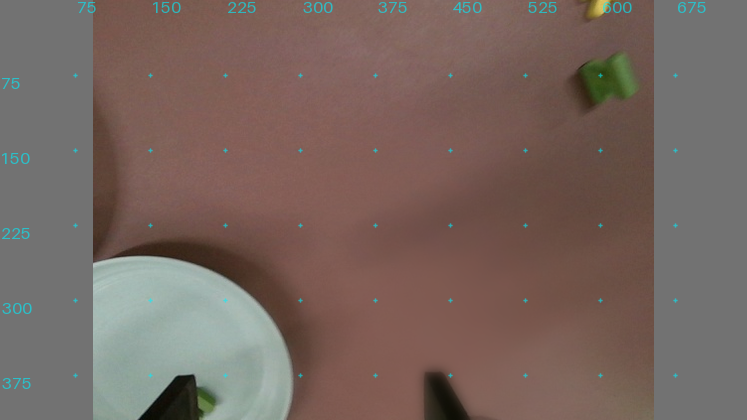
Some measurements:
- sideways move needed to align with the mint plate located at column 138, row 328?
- Left 13.7 cm
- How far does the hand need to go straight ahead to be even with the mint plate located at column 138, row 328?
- 12.0 cm
